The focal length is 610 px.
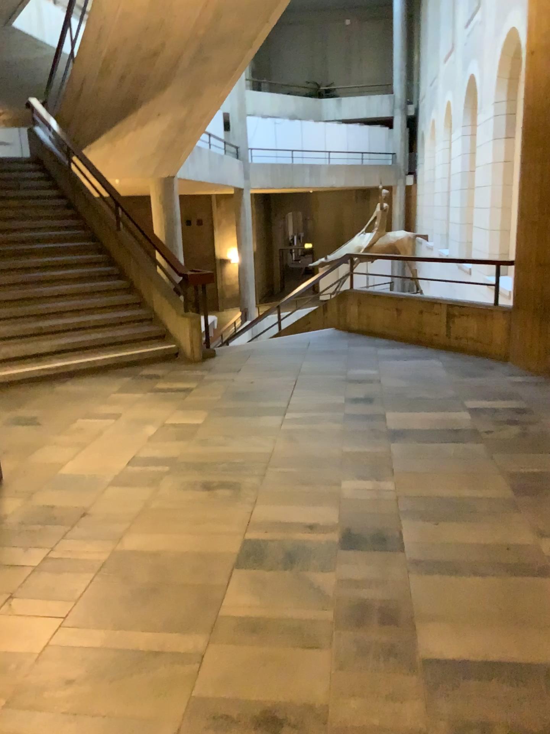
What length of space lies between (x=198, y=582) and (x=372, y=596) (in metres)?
0.74

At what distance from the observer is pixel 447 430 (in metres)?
4.17

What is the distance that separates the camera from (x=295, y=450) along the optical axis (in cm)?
397

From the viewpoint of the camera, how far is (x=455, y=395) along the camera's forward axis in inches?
193

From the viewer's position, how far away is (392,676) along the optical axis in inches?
80.2

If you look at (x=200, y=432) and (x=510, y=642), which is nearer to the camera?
(x=510, y=642)

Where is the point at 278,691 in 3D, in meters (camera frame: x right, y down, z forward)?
(0.01, 1.08, 2.00)

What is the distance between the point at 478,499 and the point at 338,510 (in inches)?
29.4

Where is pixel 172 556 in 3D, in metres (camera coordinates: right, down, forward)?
(-0.47, 0.90, 2.81)

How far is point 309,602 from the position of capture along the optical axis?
245 centimetres

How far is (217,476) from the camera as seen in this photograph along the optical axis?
364cm

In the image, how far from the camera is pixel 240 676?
207 cm

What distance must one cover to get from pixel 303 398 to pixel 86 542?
94.4 inches

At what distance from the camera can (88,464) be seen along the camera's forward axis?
3.88m

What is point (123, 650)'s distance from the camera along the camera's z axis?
2221mm

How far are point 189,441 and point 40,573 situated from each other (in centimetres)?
159

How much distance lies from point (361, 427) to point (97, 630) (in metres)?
2.42

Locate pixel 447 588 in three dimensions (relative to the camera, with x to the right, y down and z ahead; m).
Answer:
(0.70, 0.93, 2.49)

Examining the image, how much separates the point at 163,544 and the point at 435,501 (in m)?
1.41
